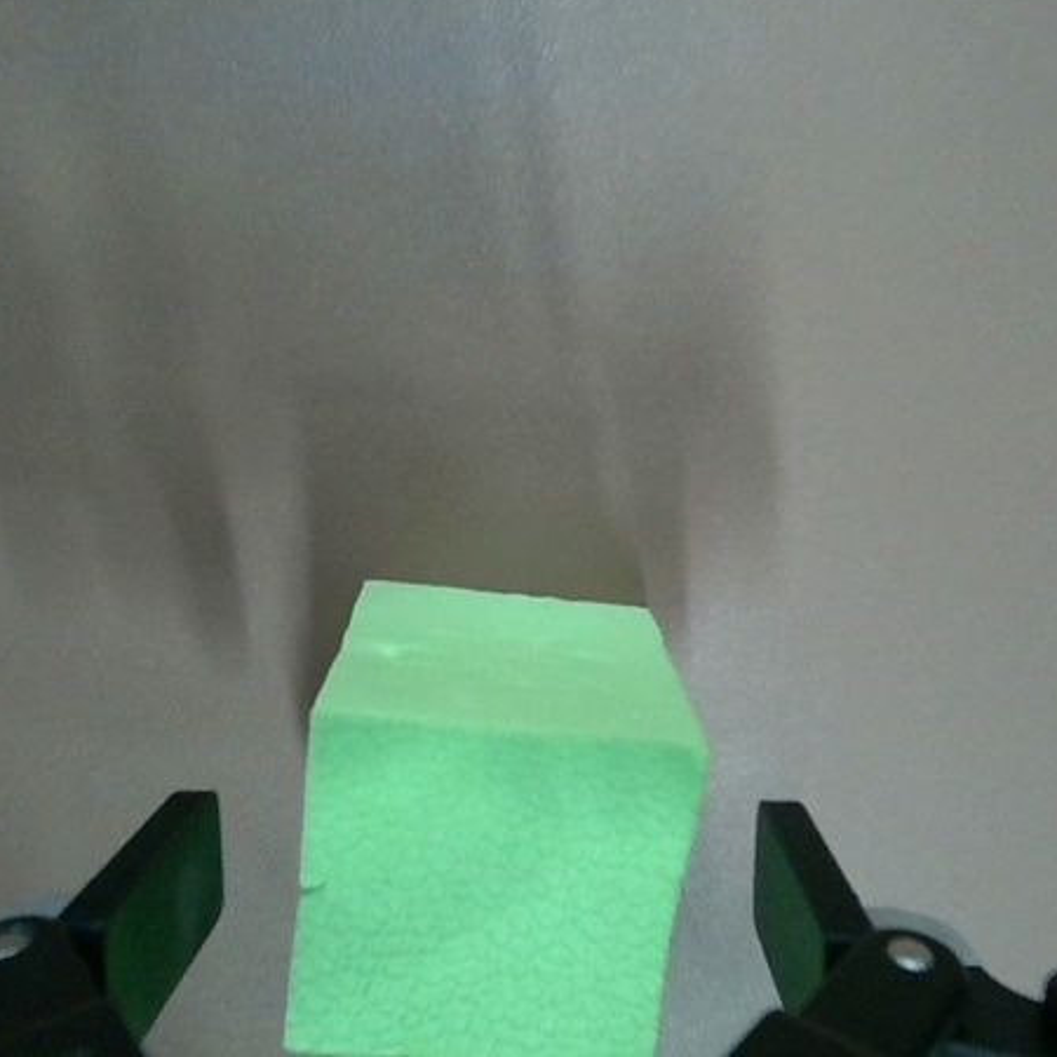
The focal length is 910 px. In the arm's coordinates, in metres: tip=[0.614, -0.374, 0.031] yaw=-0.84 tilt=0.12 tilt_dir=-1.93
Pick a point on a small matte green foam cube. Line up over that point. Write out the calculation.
Small matte green foam cube: pixel (506, 776)
Where the gripper would land: (490, 847)
Gap right in the picture ≈ 0.004 m
Gap up in the picture ≈ 0.026 m
Picture right, in the arm's axes = (cos(yaw), sin(yaw)) = (cos(-0.84), sin(-0.84)) = (0.667, -0.745)
Picture up, in the arm's axes = (-sin(yaw), cos(yaw)) = (0.745, 0.667)
Move = gap right × picture right + gap up × picture up = 0.004 × (0.667, -0.745) + 0.026 × (0.745, 0.667) = (0.022, 0.014) m
Goal = tip + move = (0.614, -0.374) + (0.022, 0.014) = (0.636, -0.360) m
Distance to move = √(0.022² + 0.014²) = 0.026 m
Lined up already (within 0.02 m)? 0.026 ≥ 0.02, so no
